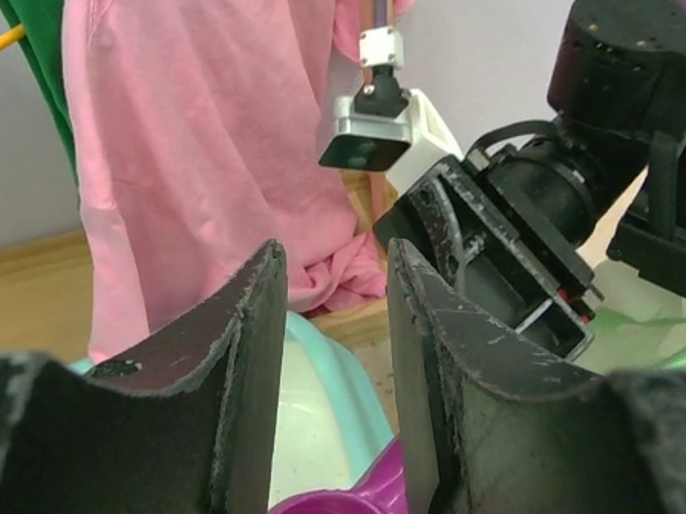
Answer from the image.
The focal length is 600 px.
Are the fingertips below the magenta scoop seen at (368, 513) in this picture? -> No.
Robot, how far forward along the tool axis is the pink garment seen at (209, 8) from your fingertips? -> Roughly 9.9 inches.
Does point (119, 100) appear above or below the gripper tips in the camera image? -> In the camera image, point (119, 100) is above the gripper tips.
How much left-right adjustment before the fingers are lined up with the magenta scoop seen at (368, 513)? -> Estimate: 0.5 inches right.
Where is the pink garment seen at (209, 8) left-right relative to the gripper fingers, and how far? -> 3.3 inches left, approximately.
